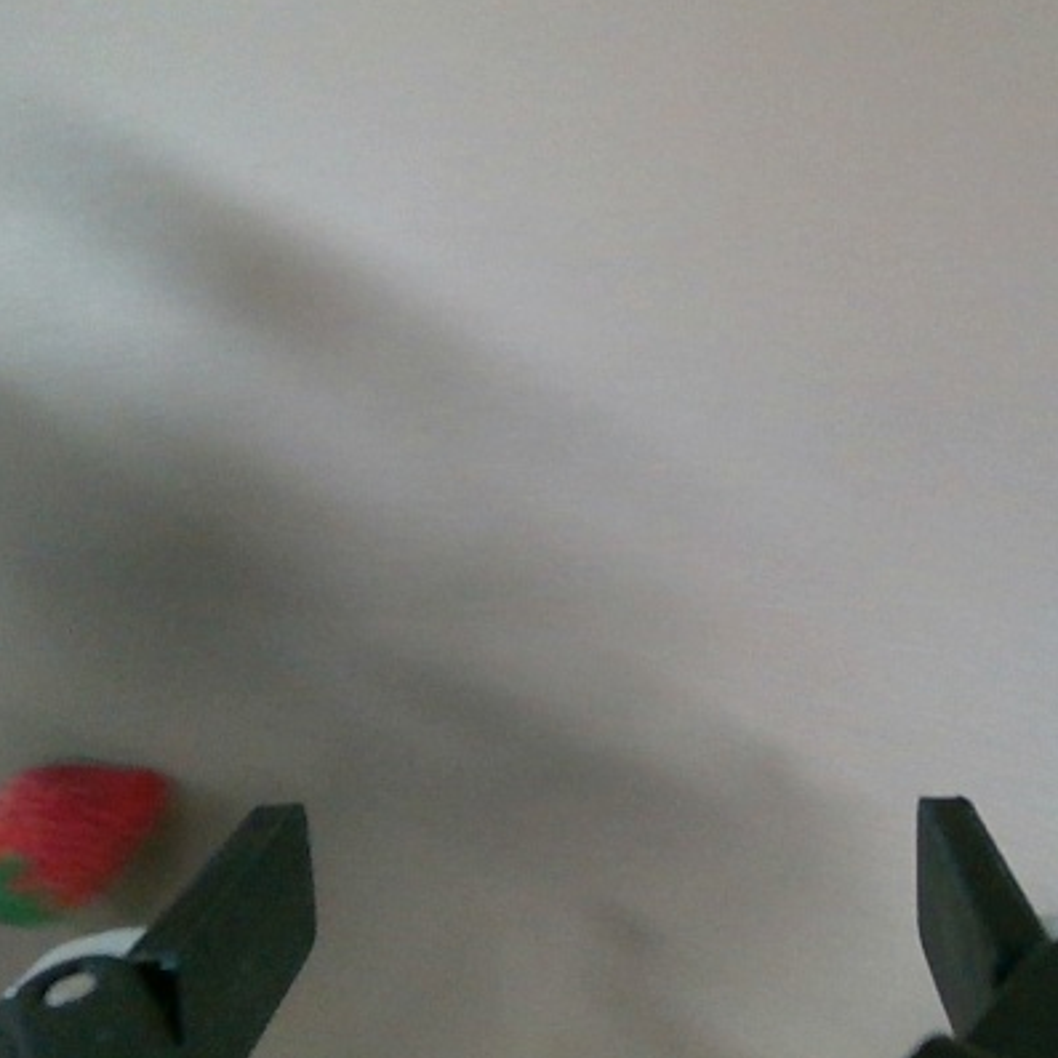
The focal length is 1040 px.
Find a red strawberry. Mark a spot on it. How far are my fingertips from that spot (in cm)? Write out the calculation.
Where the fingertips would meet: pixel (615, 816), depth ≈ 16.4 cm
Red strawberry: pixel (51, 838), depth ≈ 21.8 cm
Ahead = object depth − fingertip depth = 21.8 − 16.4 = 5.4 cm
Right of the fingertips ≈ -12.4 cm
Down from the fingertips ≈ 2.5 cm
Distance = √(ahead² + right² + down²) = √(5.4² + (-12.4)² + 2.5²) = 13.8 cm
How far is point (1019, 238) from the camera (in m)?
0.243
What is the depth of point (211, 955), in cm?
11.8
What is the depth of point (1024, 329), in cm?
23.8
